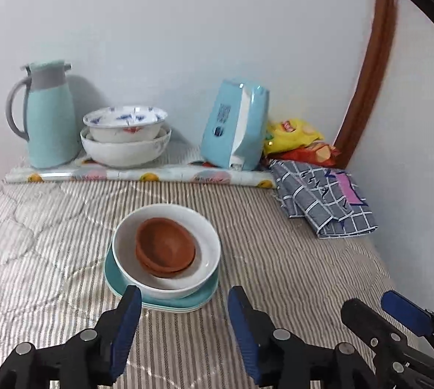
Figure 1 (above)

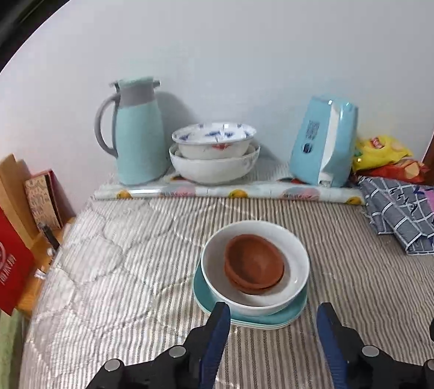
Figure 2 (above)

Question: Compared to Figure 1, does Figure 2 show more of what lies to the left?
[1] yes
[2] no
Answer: [1] yes

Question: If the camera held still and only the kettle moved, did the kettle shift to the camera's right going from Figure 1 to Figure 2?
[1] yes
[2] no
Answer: [1] yes

